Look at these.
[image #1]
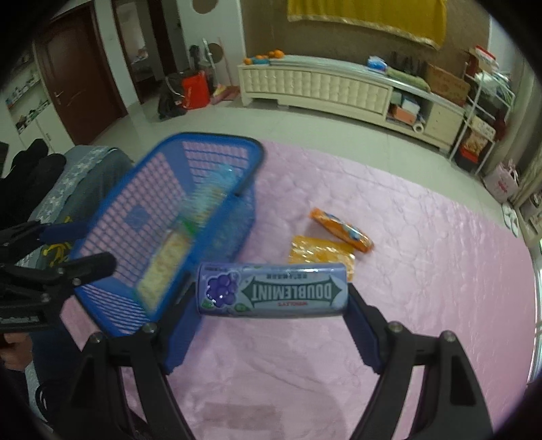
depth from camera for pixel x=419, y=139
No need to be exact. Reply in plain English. From the look of it, pixel x=419, y=139 is 46 in from the camera.
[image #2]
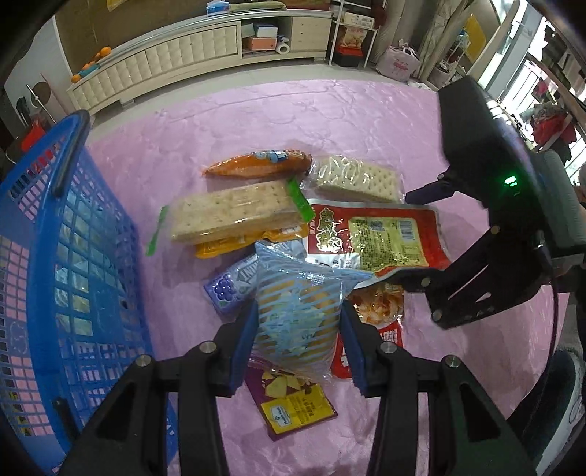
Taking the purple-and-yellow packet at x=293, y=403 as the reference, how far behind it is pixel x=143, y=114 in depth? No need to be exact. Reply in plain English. The extra depth of pixel x=143, y=114 over the purple-and-yellow packet at x=293, y=403 is 28 in.
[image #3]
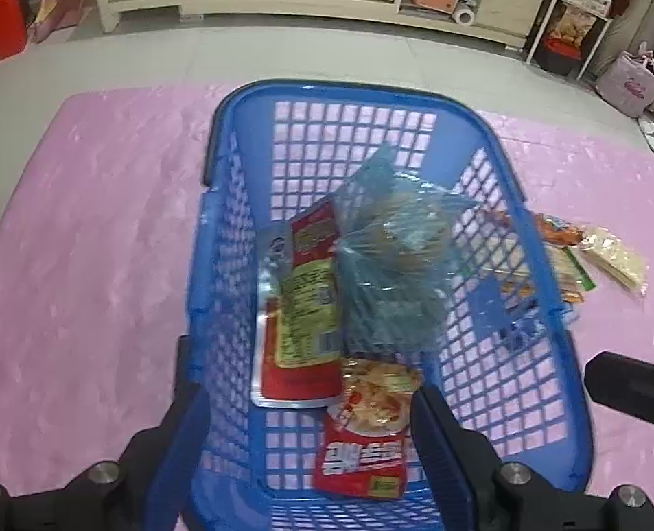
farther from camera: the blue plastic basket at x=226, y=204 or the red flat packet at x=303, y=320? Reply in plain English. Of the blue plastic basket at x=226, y=204 and the red flat packet at x=303, y=320, the more remote from the camera is the red flat packet.
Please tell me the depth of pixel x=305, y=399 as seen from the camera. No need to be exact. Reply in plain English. Relative to the camera, pixel x=305, y=399 sits at a depth of 10 in.
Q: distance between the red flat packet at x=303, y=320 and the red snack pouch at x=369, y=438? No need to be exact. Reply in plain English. The distance separating the red flat packet at x=303, y=320 and the red snack pouch at x=369, y=438 is roughly 4 in.
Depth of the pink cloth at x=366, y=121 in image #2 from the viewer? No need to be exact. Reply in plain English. In camera coordinates, the pink cloth at x=366, y=121 in image #2 has a depth of 11 in.
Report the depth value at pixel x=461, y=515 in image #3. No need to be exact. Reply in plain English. Pixel x=461, y=515 in image #3 sits 3 in from the camera.
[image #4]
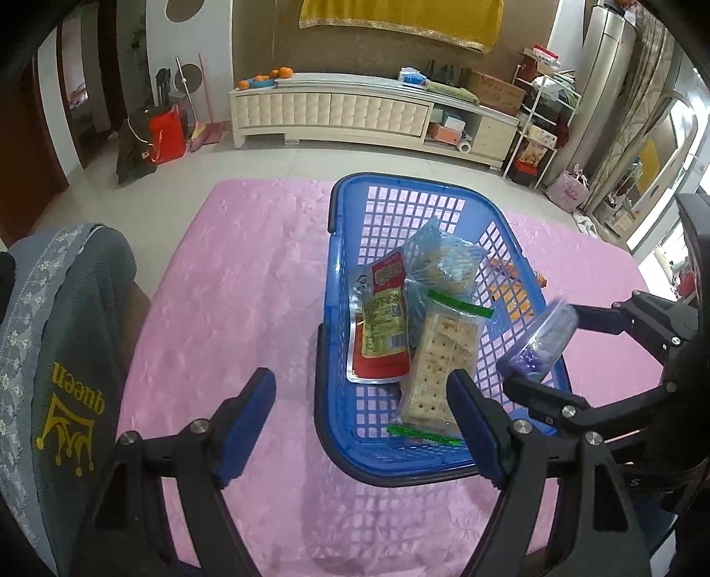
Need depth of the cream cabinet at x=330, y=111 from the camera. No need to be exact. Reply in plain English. The image puts the cream cabinet at x=330, y=111 at a depth of 48 in.
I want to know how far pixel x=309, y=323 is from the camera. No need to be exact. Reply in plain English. Pixel x=309, y=323 has a depth from the camera of 12 in.
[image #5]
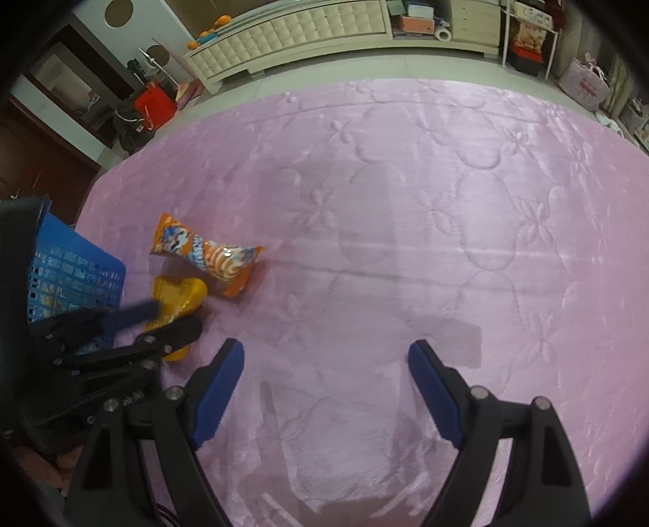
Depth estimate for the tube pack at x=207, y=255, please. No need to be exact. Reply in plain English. The camera sees the tube pack at x=207, y=255 at a depth of 6 in.
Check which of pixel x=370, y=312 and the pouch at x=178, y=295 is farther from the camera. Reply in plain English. Of pixel x=370, y=312 and the pouch at x=178, y=295, the camera is farther from the pouch at x=178, y=295.
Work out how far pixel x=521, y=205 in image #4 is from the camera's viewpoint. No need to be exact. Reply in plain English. Pixel x=521, y=205 in image #4 appears at a camera distance of 53 in.
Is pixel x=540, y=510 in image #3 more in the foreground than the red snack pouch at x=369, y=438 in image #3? Yes
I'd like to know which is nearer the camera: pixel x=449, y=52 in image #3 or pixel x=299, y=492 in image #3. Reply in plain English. Depth-wise, of pixel x=449, y=52 in image #3 and pixel x=299, y=492 in image #3, the nearer is pixel x=299, y=492 in image #3.
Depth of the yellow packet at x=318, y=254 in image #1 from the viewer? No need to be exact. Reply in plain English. Looking through the camera, the yellow packet at x=318, y=254 in image #1 is about 12 in away.
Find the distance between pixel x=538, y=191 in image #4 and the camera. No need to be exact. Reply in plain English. The camera sees pixel x=538, y=191 in image #4 at a depth of 60 in.
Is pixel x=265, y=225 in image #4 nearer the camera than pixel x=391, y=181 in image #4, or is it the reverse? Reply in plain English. Checking pixel x=265, y=225 in image #4 against pixel x=391, y=181 in image #4, the one with less depth is pixel x=391, y=181 in image #4.
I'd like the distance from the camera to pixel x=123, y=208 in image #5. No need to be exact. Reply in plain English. The z-distance from the camera to pixel x=123, y=208 in image #5 is 10 in.
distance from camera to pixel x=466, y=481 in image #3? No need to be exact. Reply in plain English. The distance between the camera and pixel x=466, y=481 in image #3 comes out to 3 in.
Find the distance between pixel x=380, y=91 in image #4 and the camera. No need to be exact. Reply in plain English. The distance between the camera and pixel x=380, y=91 in image #4 comes out to 44 in.
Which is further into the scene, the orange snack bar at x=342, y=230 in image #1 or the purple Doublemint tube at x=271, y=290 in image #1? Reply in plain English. In terms of distance to the camera, between the orange snack bar at x=342, y=230 in image #1 and the purple Doublemint tube at x=271, y=290 in image #1 the larger belongs to the orange snack bar.
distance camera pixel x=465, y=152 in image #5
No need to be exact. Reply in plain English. The camera depth at pixel x=465, y=152 in image #5 is 5 in.
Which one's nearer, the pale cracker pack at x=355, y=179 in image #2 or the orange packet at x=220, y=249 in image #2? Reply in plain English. Of the two, the pale cracker pack at x=355, y=179 in image #2 and the orange packet at x=220, y=249 in image #2, the one nearest the camera is the orange packet.
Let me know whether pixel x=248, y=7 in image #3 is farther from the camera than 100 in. No
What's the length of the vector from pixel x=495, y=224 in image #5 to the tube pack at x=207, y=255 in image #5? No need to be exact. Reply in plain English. From pixel x=495, y=224 in image #5 to the tube pack at x=207, y=255 in image #5 it is 7 in.
